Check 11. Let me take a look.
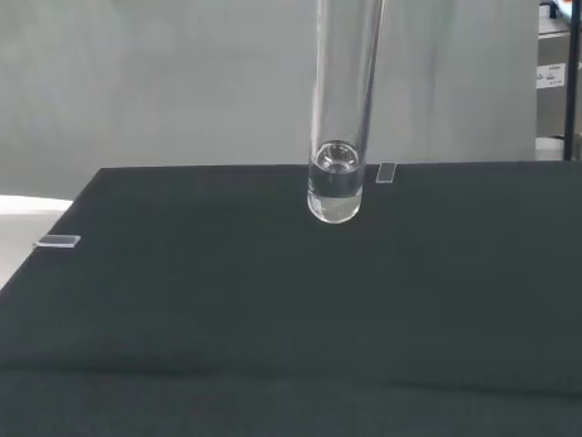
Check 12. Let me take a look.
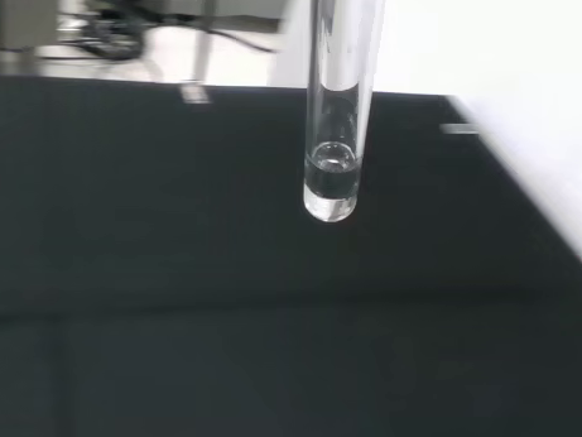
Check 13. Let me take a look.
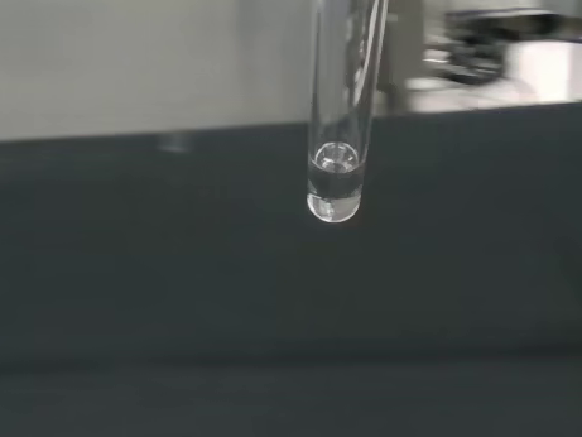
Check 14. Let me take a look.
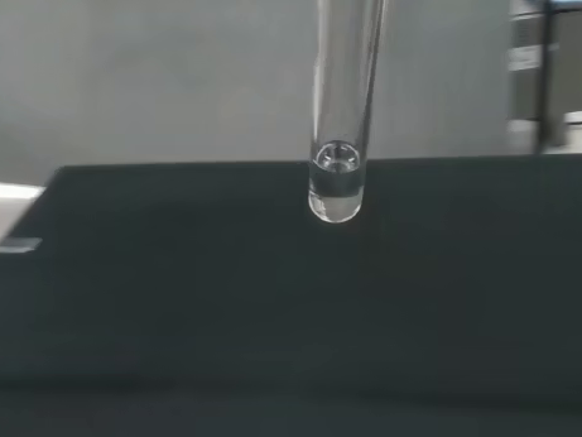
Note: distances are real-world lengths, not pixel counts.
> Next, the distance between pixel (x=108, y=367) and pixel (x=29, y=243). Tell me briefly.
roughly 0.22 m
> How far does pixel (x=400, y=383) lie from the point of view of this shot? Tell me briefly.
Around 0.58 m.
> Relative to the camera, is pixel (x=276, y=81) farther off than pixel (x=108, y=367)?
Yes.
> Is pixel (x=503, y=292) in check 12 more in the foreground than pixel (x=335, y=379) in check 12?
No.
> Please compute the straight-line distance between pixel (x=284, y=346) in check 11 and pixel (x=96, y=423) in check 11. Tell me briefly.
Roughly 0.16 m.
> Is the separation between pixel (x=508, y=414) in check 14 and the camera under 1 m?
Yes.
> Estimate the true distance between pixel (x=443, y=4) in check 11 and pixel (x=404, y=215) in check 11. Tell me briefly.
Just about 1.06 m.
